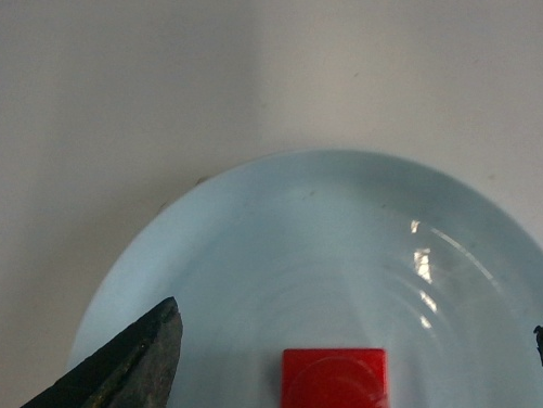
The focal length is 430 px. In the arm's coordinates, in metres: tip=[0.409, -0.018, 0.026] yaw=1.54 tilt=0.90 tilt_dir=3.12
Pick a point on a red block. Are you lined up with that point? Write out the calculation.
Red block: pixel (335, 407)
Going straight down, the gripper lands at: (347, 341)
Error right in the picture ≈ -0.005 m
Error up in the picture ≈ -0.020 m
Picture right, in the arm's axes = (cos(yaw), sin(yaw)) = (cos(1.54), sin(1.54)) = (0.031, 1.000)
Picture up, in the arm's axes = (-sin(yaw), cos(yaw)) = (-1.000, 0.031)
Move = error right × picture right + error up × picture up = -0.005 × (0.031, 1.000) + (-0.020) × (-1.000, 0.031) = (0.020, -0.006) m
Goal = tip + move = (0.409, -0.018) + (0.020, -0.006) = (0.429, -0.024) m
Distance to move = √(0.020² + (-0.006)²) = 0.021 m
Lined up (within 0.02 m)? 0.021 ≥ 0.02, so no
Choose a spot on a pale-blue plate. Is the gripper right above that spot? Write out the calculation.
Pale-blue plate: pixel (325, 230)
Going straight down, the gripper lands at: (347, 341)
Error right in the picture ≈ -0.009 m
Error up in the picture ≈ 0.045 m
Picture right, in the arm's axes = (cos(yaw), sin(yaw)) = (cos(1.54), sin(1.54)) = (0.031, 1.000)
Picture up, in the arm's axes = (-sin(yaw), cos(yaw)) = (-1.000, 0.031)
Move = error right × picture right + error up × picture up = -0.009 × (0.031, 1.000) + 0.045 × (-1.000, 0.031) = (-0.045, -0.008) m
Goal = tip + move = (0.409, -0.018) + (-0.045, -0.008) = (0.364, -0.026) m
Distance to move = √((-0.045)² + (-0.008)²) = 0.046 m
Lined up (within 0.02 m)? 0.046 ≥ 0.02, so no
